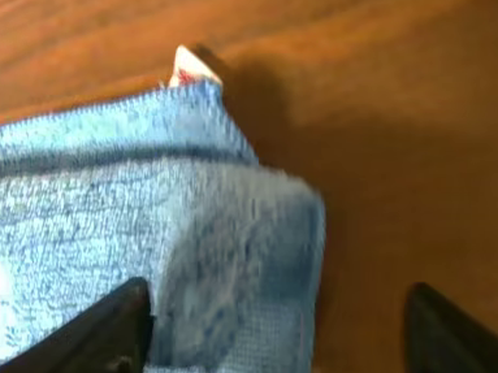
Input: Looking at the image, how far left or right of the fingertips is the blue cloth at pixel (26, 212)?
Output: Should be 75 millimetres left.
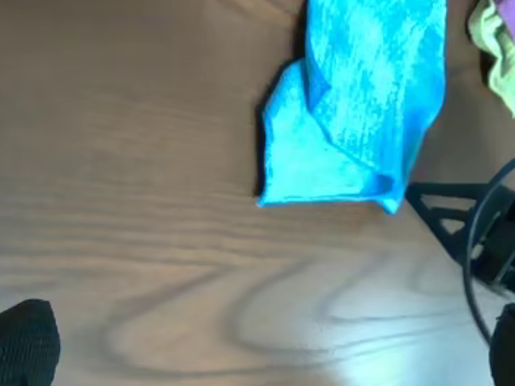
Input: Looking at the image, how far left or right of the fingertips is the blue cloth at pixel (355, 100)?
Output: Should be 71 millimetres right.
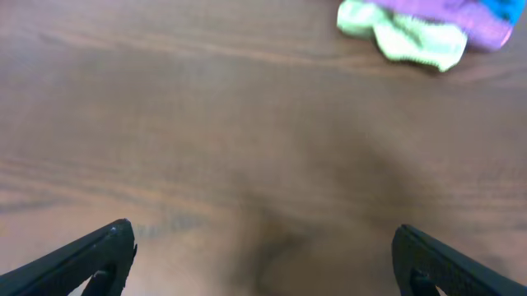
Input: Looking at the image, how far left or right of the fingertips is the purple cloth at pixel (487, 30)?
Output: Should be 231 millimetres right.
